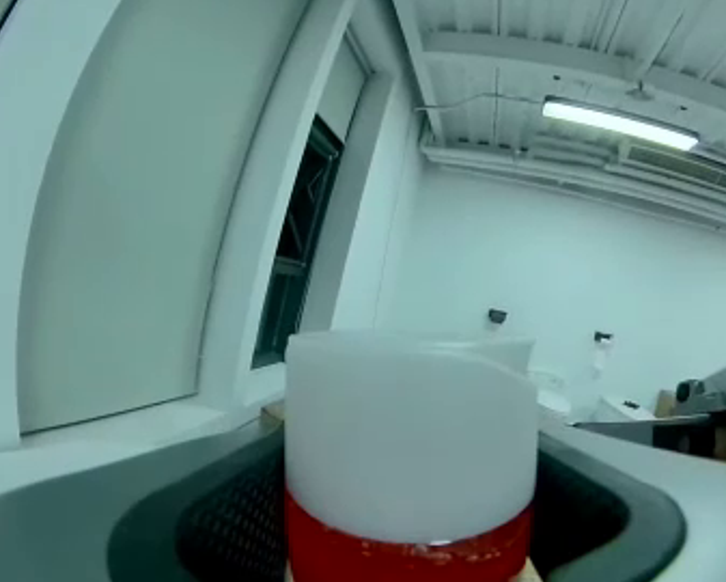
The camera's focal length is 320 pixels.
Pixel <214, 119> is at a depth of 112 cm.
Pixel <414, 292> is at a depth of 337 cm.
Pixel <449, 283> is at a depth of 328 cm.
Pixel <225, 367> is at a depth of 135 cm.
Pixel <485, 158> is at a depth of 284 cm.
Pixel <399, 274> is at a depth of 340 cm.
